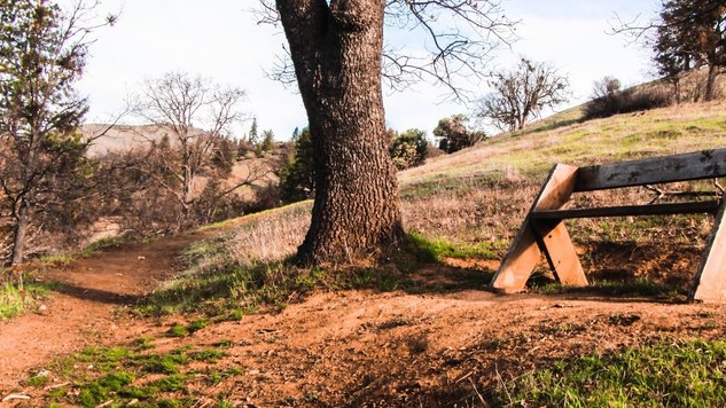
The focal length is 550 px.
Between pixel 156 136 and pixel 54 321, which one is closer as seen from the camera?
pixel 54 321

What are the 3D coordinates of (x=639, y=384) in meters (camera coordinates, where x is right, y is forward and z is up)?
(1.33, 2.56, -0.87)

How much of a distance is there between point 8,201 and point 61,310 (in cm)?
1481

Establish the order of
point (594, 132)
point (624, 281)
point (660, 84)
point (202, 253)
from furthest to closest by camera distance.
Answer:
point (660, 84) > point (594, 132) > point (202, 253) > point (624, 281)

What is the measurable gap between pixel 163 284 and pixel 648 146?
15.4m

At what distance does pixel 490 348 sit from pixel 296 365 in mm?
1633

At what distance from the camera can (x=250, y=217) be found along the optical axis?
973 inches

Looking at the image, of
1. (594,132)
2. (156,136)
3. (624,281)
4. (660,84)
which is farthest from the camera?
(156,136)

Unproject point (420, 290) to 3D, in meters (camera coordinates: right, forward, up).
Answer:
(0.60, 5.64, -0.90)

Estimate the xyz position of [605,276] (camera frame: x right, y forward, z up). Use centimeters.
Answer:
(271, 597, -82)

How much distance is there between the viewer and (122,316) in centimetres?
717

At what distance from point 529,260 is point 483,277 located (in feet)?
2.21

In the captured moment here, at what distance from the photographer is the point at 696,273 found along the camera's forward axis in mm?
3787

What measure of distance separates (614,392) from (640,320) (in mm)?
971

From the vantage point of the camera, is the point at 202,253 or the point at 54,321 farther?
the point at 202,253

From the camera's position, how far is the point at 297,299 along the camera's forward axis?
6.02 metres

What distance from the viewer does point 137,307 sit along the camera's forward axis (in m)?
7.51

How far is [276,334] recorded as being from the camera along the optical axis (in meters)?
5.12

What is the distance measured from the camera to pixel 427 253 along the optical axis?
6652mm

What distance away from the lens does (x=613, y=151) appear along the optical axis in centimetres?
1746

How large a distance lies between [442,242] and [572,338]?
4009mm

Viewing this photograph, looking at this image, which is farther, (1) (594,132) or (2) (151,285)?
(1) (594,132)

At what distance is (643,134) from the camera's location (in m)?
20.3
